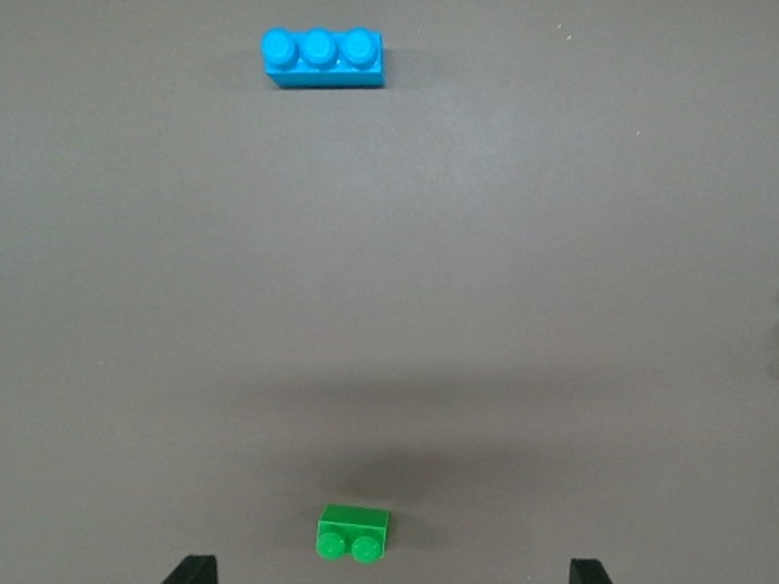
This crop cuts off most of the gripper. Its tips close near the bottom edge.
State the distance between the gripper fingertips and the green brick. I need it in centimeters. Roughly is fine. Reply in plain English.
Answer:
The straight-line distance between the gripper tips and the green brick is 40 cm.
